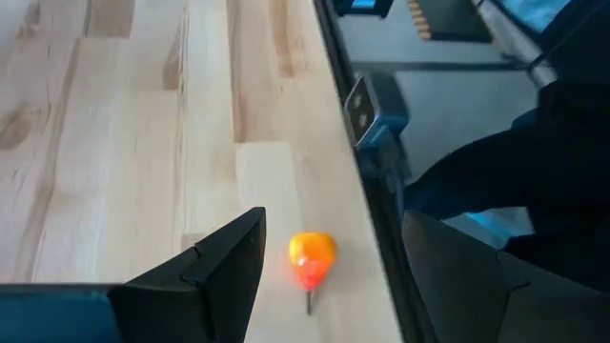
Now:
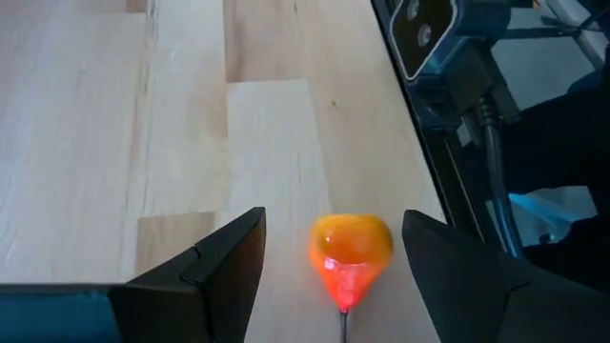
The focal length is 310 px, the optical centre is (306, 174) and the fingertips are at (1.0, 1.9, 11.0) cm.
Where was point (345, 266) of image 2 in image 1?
[310, 262]
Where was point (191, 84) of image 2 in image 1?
[211, 143]
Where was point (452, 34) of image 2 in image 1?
[376, 125]
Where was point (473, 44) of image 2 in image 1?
[389, 130]
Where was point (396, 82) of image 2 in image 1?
[349, 143]
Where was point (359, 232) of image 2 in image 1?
[317, 243]
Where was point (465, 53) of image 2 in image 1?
[386, 135]
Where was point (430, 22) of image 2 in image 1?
[366, 112]
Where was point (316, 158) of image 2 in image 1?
[294, 196]
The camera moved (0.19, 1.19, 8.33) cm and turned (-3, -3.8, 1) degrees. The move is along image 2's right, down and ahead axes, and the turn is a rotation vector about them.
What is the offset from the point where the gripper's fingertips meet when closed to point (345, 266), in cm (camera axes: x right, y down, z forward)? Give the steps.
Match in image 1: (310, 262)
Lens distortion: small
Without the rotation = (310, 262) rotated by (3, 3.8, -1) degrees = (332, 245)
Shift in y = 245 - 266 = -21 px
Pixels from centre = 245 - 174 = 71 px
Depth = (focal length * move down - pixels from centre * move ahead) / shift = (310 * 1.19 - 71 * 8.33) / (-21) = (368.9 - 591.43) / (-21) = -222.53 / (-21) = 10.6 cm
Right of the camera = (x - centre x) * depth / focal length = (345 - 306) * 10.6 / 310 = 1.3 cm
Down from the camera = (y - centre y) * depth / focal length = (266 - 174) * 10.6 / 310 = 3.1 cm
Offset = (right, down, depth) - fingertips = (1.3, 3.1, 10.6) - (1.0, 1.9, 11.0) = (0.3, 1.2, -0.4) cm
Would the fingertips close on that exact spot? maybe
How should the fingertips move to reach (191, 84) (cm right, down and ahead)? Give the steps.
Match in image 1: (211, 143)
Lens distortion: small
Without the rotation = (211, 143) rotated by (3, 3.8, -1) degrees = (232, 129)
Shift in y = 129 - 84 = 45 px
Pixels from centre = 129 - 174 = -45 px
Depth = (focal length * move down - pixels from centre * move ahead) / shift = (310 * 1.19 - (-45) * 8.33) / 45 = (368.9 - (-374.85)) / 45 = 743.75 / 45 = 16.5 cm
Right of the camera = (x - centre x) * depth / focal length = (191 - 306) * 16.5 / 310 = -6.1 cm
Down from the camera = (y - centre y) * depth / focal length = (84 - 174) * 16.5 / 310 = -4.8 cm
Offset = (right, down, depth) - fingertips = (-6.1, -4.8, 16.5) - (1.0, 1.9, 11.0) = (-7.1, -6.7, 5.5) cm
Would the fingertips close on that exact spot? no
